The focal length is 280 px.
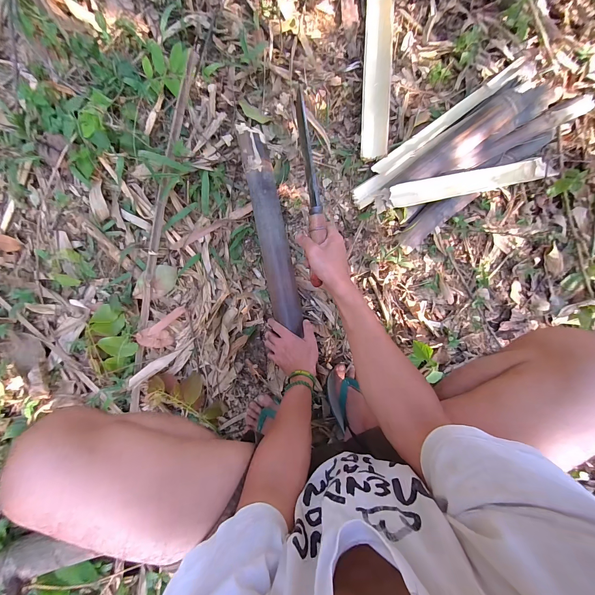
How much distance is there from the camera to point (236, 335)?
690 mm

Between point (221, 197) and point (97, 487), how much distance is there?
0.623m

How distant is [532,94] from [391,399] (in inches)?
33.71

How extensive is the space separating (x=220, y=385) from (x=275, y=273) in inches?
12.44

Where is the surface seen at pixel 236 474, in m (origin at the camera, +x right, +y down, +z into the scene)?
(-0.088, 0.253, 0.394)

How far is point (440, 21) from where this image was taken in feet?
2.552

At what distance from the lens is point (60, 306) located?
67.1 cm

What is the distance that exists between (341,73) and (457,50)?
0.998 feet

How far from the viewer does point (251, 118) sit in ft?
2.361

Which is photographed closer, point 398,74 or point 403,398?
point 403,398

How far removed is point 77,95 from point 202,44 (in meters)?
0.334

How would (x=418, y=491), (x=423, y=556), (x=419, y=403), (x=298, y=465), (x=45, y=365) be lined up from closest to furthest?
(x=423, y=556)
(x=418, y=491)
(x=419, y=403)
(x=298, y=465)
(x=45, y=365)

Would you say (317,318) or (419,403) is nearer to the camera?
(419,403)

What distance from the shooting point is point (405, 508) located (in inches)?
10.33

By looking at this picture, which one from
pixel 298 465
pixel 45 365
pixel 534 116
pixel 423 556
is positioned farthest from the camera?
pixel 534 116

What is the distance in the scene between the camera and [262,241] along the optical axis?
2.168 ft

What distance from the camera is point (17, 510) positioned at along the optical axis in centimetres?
27.4

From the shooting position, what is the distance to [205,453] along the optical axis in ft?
1.275

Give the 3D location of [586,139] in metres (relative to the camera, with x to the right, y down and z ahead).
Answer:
(0.844, -0.460, 0.805)

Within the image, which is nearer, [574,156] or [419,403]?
[419,403]

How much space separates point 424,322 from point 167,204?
73.7 cm

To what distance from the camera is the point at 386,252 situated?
2.424ft

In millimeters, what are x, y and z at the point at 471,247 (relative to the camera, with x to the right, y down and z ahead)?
(484, -140, 767)
